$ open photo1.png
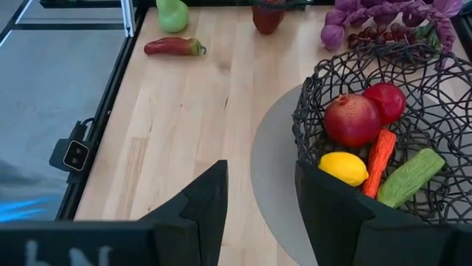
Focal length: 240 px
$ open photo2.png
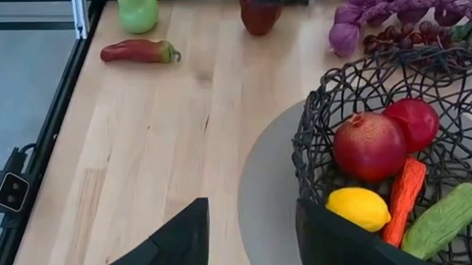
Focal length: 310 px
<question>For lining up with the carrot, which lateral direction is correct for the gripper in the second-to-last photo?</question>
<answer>right</answer>
